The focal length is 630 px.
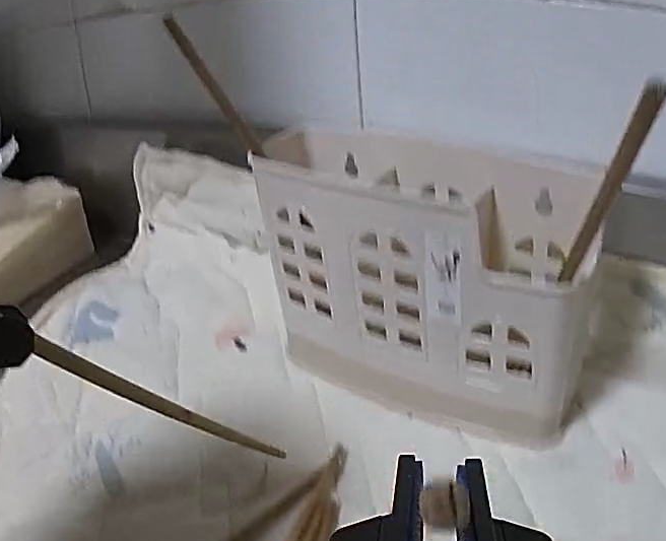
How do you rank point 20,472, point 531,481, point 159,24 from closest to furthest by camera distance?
point 531,481
point 20,472
point 159,24

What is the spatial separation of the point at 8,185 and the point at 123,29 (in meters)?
0.196

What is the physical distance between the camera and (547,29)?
0.354 meters

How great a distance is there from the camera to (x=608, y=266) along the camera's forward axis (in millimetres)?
369

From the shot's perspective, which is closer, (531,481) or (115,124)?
(531,481)

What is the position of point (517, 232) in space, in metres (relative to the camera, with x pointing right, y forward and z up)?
(0.101, 0.334, 0.021)

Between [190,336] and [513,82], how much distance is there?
0.287 metres

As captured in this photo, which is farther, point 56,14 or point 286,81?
point 56,14

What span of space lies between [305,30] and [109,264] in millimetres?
302

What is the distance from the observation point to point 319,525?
29.9 cm

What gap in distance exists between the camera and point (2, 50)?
666mm

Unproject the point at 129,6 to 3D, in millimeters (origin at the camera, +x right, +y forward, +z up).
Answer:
(-196, 527, 245)

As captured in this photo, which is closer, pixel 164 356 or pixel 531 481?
pixel 531 481

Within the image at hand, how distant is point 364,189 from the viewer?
30.3 cm

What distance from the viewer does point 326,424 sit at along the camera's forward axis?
1.198 ft

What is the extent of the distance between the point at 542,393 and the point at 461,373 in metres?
0.046

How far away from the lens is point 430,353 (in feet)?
1.099

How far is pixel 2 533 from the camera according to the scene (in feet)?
1.022

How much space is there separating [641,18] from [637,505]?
0.281 meters

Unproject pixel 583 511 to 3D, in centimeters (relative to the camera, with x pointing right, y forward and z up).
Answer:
(12.6, 28.5, -12.3)

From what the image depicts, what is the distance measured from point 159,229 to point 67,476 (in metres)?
0.259

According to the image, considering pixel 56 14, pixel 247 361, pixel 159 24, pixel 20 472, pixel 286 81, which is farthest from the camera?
pixel 56 14

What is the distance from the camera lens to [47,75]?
63.9 centimetres
